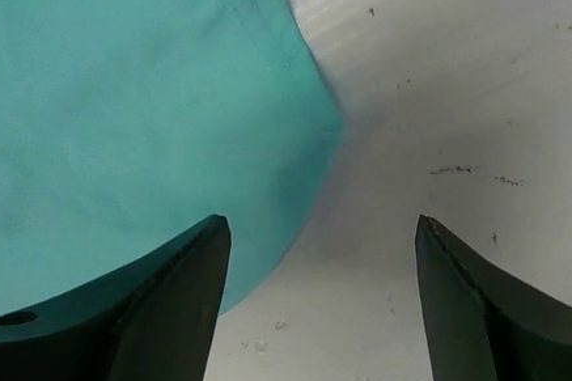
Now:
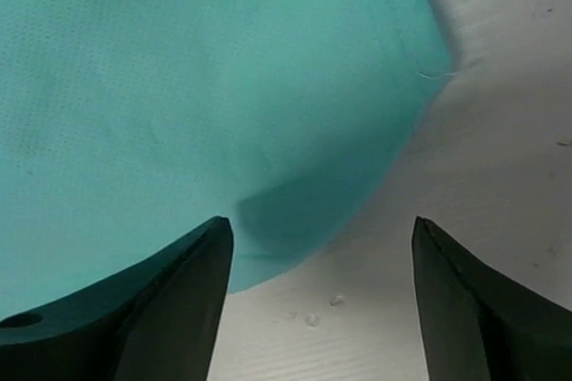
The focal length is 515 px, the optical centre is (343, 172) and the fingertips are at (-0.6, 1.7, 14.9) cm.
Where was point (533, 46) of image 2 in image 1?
[400, 106]
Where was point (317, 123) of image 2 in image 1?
[251, 179]
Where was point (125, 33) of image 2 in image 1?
[90, 129]
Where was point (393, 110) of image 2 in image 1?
[308, 162]
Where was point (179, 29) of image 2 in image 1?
[136, 121]
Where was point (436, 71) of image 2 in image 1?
[336, 130]
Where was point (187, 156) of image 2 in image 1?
[148, 219]
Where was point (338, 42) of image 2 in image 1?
[260, 117]
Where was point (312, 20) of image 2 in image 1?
[239, 103]
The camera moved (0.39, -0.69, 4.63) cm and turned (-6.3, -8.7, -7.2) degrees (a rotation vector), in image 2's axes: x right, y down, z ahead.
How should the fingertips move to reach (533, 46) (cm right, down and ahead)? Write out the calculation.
Same point in image 1: (400, 106)
Lens distortion: small
Without the rotation = (400, 106) rotated by (6.3, 8.7, 7.2) degrees = (495, 58)
Shift in x = 495 − 533 = -38 px
Pixels from centre = 495 − 343 = 152 px
Depth = (focal length × move right − pixels from centre × move ahead) ÷ shift = (515 × 0.39 − 152 × 4.63) ÷ (-38) = (200.85 − 703.76) ÷ (-38) = -502.91 ÷ (-38) = 13.2 cm
Right of the camera = (x − centre x) × depth ÷ focal length = (533 − 343) × 13.2 ÷ 515 = 4.9 cm
Down from the camera = (y − centre y) × depth ÷ focal length = (46 − 172) × 13.2 ÷ 515 = -3.2 cm
From the fingertips = (right, down, depth) − fingertips = (4.9, -3.2, 13.2) − (-0.6, 1.7, 14.9) = (5.5, -4.9, -1.7) cm
Between the fingers? no
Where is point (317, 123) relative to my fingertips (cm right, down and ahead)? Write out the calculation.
Same point in image 1: (251, 179)
Lens distortion: small
Without the rotation = (251, 179) rotated by (6.3, 8.7, 7.2) degrees = (333, 116)
Shift in x = 333 − 317 = 16 px
Pixels from centre = 333 − 343 = -10 px
Depth = (focal length × move right − pixels from centre × move ahead) ÷ shift = (515 × 0.39 − (-10) × 4.63) ÷ 16 = (200.85 − (-46.3)) ÷ 16 = 247.15 ÷ 16 = 15.4 cm
Right of the camera = (x − centre x) × depth ÷ focal length = (317 − 343) × 15.4 ÷ 515 = -0.8 cm
Down from the camera = (y − centre y) × depth ÷ focal length = (123 − 172) × 15.4 ÷ 515 = -1.5 cm
From the fingertips = (right, down, depth) − fingertips = (-0.8, -1.5, 15.4) − (-0.6, 1.7, 14.9) = (-0.2, -3.2, 0.5) cm
Between the fingers? no
